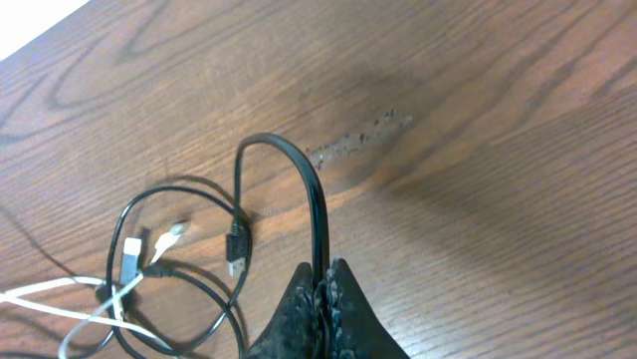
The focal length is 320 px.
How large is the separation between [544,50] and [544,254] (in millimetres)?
136

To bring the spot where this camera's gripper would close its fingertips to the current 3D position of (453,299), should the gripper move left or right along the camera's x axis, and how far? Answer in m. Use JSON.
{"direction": "right", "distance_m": 0.087}

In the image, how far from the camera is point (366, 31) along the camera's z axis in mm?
261

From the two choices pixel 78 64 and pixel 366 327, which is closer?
pixel 366 327

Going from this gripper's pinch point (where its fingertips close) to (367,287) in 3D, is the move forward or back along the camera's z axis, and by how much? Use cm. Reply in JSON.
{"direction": "forward", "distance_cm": 12.4}

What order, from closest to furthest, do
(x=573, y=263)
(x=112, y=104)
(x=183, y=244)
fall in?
(x=573, y=263) → (x=183, y=244) → (x=112, y=104)

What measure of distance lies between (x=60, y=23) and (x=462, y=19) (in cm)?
44.7

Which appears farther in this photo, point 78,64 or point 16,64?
point 16,64

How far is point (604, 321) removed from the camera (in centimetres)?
17.8

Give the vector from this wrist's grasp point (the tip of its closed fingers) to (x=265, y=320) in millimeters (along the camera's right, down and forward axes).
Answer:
(-36, 69, 140)

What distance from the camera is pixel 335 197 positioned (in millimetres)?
238

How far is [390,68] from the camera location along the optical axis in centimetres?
24.8

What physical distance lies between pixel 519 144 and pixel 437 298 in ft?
0.372

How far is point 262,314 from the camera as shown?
0.236 meters

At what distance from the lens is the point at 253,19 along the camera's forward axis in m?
0.299

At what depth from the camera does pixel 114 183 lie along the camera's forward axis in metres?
0.305

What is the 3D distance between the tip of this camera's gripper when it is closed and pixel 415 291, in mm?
137

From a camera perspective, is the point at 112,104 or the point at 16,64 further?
the point at 16,64

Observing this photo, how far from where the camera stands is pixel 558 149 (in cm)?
20.2

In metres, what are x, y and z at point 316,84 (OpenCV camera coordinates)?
(0.000, -0.077, 0.264)

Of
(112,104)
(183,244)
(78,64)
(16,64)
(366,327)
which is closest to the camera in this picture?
(366,327)

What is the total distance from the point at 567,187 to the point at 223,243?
241 millimetres

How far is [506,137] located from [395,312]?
13.7 centimetres

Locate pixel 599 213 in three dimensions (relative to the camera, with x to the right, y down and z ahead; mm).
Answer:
(168, 21, 189)

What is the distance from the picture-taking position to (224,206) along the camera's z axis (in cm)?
26.5

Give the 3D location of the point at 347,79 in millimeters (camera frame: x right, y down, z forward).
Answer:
(26, -79, 257)

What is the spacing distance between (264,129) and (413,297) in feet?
0.559
